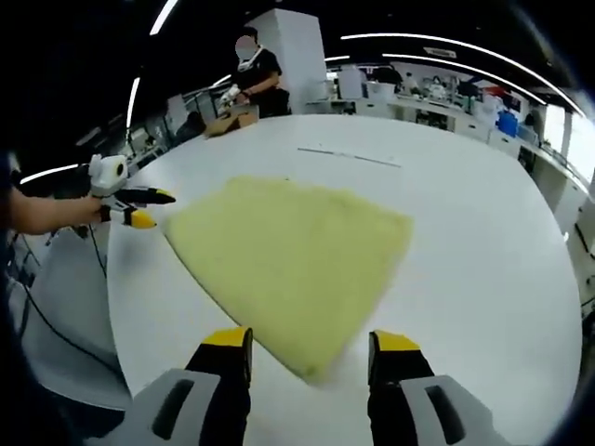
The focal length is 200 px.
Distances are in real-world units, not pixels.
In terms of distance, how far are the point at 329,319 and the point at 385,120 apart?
930mm

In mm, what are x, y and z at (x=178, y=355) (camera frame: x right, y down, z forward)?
(-124, 113, 137)

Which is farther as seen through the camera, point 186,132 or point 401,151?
point 186,132

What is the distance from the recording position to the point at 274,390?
11.6cm

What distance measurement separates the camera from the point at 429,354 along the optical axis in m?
0.116

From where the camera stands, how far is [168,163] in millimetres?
812

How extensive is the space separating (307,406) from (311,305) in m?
0.090

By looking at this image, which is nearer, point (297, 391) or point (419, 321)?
point (297, 391)

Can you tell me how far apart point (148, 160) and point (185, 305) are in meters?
5.707

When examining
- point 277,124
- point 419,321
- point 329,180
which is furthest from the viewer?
point 277,124

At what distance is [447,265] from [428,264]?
0.025m

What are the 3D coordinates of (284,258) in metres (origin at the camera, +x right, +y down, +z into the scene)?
(-0.025, 0.021, 0.214)

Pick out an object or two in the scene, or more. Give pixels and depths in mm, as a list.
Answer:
- cardboard box [232, 121]: 1024 mm

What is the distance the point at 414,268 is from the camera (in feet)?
0.592

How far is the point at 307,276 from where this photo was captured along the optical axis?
194mm

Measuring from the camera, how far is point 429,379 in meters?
0.050

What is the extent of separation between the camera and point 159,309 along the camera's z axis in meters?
0.178

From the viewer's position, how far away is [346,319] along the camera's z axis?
0.506 ft
